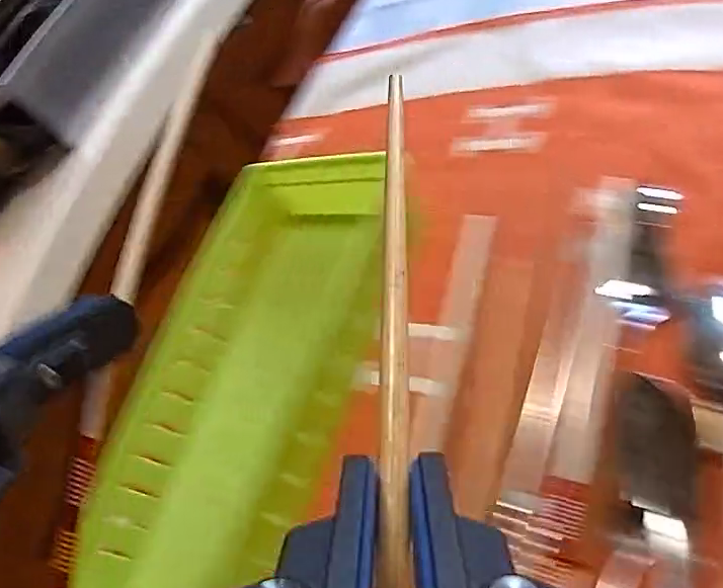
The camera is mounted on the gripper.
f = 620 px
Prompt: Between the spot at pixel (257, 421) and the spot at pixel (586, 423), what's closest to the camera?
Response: The spot at pixel (586, 423).

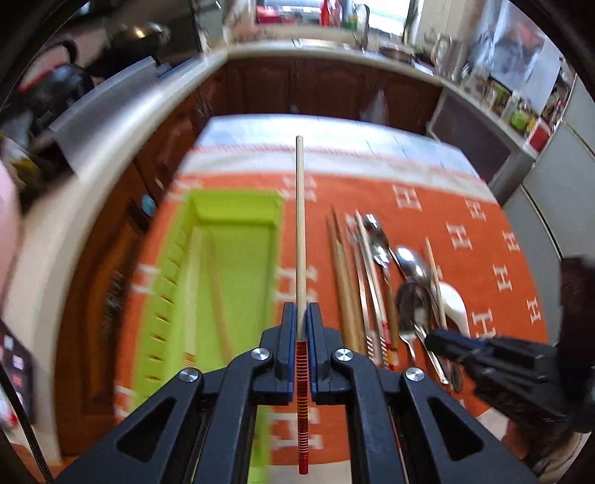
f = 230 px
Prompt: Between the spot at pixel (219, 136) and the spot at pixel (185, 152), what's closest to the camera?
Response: The spot at pixel (219, 136).

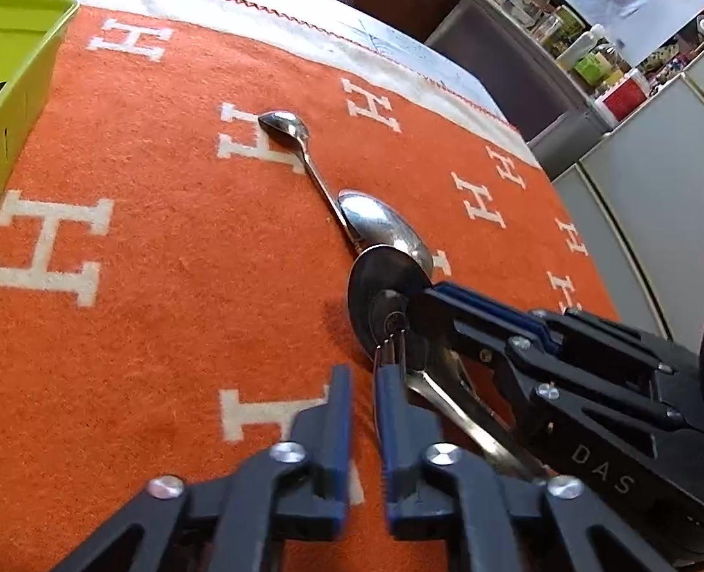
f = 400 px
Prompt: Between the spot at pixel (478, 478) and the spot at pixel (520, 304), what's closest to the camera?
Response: The spot at pixel (478, 478).

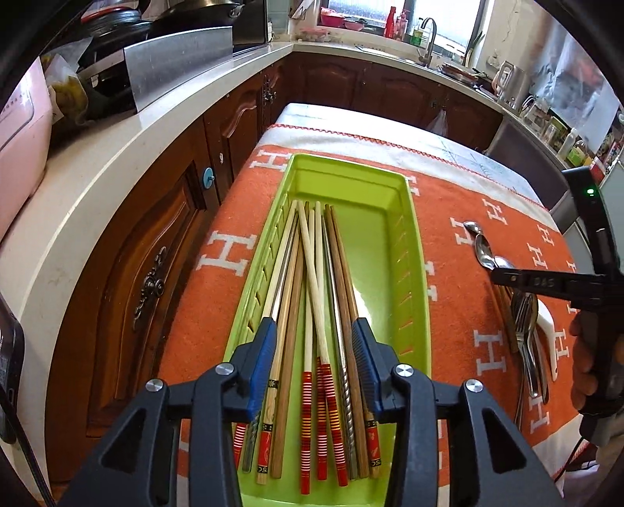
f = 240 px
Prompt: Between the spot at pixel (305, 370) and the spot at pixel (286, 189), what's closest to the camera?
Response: The spot at pixel (305, 370).

